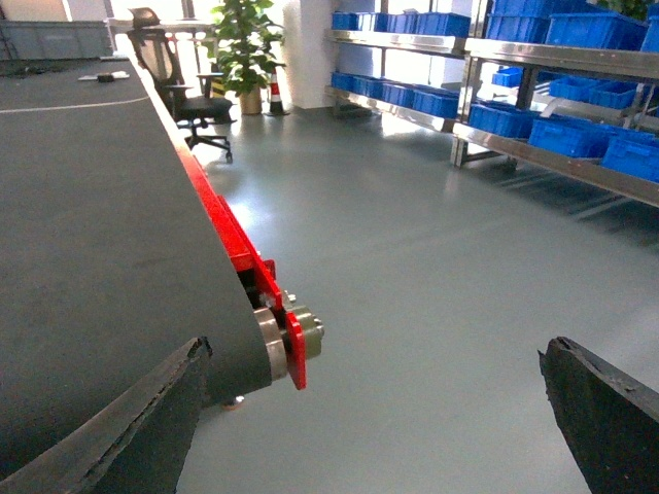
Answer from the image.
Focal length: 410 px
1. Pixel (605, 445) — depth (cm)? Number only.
8.1
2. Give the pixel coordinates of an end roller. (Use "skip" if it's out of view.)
(271, 345)
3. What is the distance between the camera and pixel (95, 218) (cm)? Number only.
66.8
